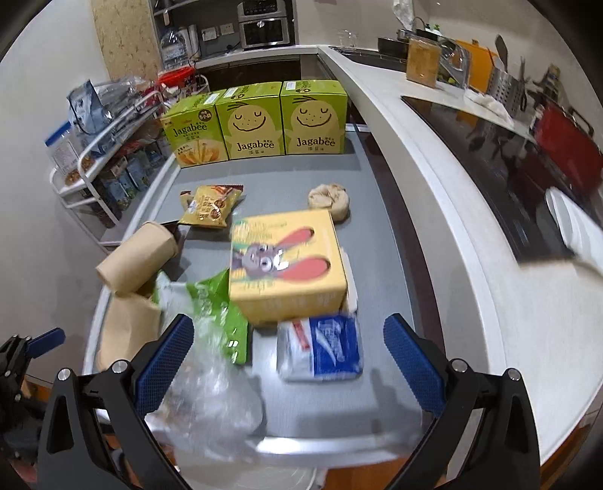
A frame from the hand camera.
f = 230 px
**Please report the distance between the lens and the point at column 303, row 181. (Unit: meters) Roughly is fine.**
It's 0.34 m away.

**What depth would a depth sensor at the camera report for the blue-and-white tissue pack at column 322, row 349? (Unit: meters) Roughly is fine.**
Somewhere near 0.18 m.

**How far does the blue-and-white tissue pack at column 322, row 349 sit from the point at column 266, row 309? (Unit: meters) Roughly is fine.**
Close to 0.06 m.

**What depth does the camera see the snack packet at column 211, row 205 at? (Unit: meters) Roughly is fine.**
It's about 0.28 m away.

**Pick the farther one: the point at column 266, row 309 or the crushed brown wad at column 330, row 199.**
It would be the crushed brown wad at column 330, row 199.

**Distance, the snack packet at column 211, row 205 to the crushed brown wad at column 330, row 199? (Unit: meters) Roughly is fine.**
I get 0.15 m.

